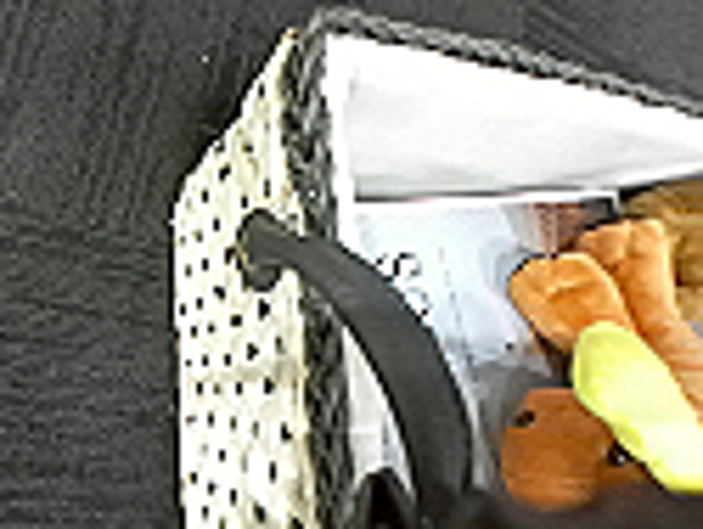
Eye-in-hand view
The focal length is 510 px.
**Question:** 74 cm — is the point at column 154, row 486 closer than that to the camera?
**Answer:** Yes.

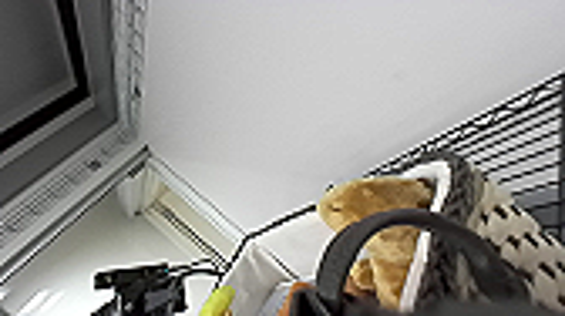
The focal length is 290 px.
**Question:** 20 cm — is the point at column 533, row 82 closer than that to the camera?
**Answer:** No.

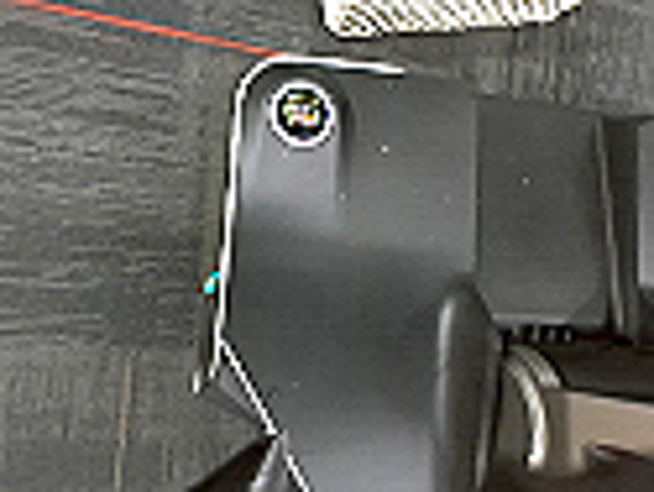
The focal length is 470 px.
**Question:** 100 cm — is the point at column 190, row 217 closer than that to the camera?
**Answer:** Yes.

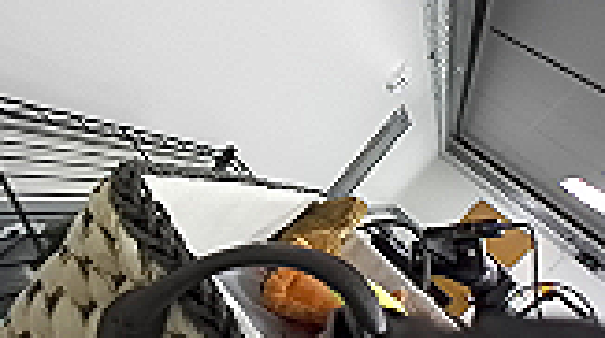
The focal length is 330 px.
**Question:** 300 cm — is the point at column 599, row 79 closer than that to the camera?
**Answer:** Yes.

